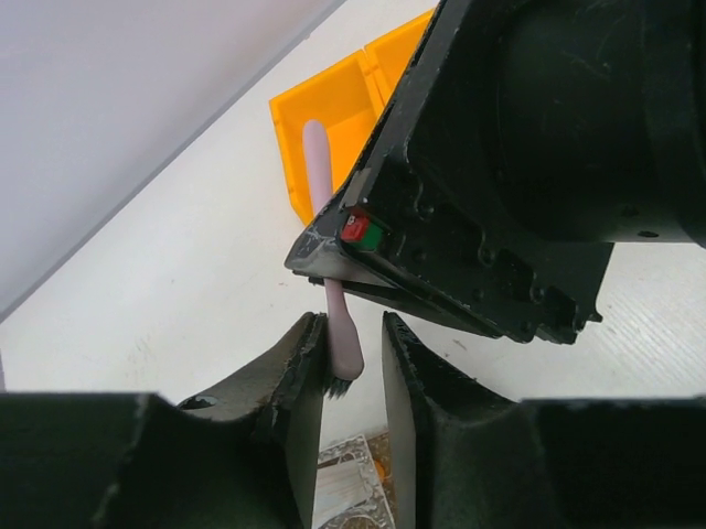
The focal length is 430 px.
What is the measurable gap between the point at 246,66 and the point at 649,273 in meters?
0.569

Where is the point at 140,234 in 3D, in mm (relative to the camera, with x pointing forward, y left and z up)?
(633, 314, 51)

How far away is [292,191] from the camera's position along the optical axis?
441 millimetres

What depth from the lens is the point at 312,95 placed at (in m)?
0.480

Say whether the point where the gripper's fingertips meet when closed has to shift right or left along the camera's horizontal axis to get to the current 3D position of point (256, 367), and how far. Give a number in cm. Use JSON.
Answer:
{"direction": "left", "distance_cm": 2.1}

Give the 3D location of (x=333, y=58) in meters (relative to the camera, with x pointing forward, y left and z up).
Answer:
(0.571, 0.026, 0.279)

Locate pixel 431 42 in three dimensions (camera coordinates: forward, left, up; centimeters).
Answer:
(9.4, -1.7, 5.0)

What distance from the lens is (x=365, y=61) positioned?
44.3 cm

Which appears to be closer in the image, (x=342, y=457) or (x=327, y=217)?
(x=327, y=217)

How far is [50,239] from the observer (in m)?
0.679

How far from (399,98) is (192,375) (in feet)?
1.661

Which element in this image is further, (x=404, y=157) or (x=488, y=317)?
(x=488, y=317)

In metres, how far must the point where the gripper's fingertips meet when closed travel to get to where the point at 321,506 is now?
0.192

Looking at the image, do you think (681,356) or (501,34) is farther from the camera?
(681,356)

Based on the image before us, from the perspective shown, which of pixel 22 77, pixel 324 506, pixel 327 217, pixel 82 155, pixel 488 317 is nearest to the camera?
pixel 488 317

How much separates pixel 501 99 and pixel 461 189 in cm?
1.9

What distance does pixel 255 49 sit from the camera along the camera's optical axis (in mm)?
613

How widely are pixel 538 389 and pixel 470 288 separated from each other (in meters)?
0.319

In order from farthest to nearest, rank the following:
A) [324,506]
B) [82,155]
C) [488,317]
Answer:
[82,155]
[324,506]
[488,317]

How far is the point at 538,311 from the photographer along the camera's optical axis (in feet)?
0.360

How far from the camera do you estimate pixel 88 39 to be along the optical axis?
1.649 feet

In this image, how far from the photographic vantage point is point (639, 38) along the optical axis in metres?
0.064

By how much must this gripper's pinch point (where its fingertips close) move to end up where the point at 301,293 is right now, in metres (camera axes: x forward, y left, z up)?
(0.344, 0.059, -0.010)

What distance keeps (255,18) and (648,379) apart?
0.613m

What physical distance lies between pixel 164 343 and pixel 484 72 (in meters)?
0.559

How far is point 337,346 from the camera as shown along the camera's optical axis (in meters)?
0.133

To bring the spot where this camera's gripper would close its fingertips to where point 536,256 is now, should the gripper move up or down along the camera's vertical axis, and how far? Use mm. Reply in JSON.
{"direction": "up", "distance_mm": 21}
